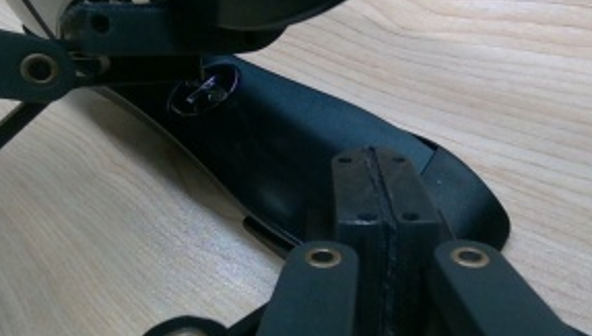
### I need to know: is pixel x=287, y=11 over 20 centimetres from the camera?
nope

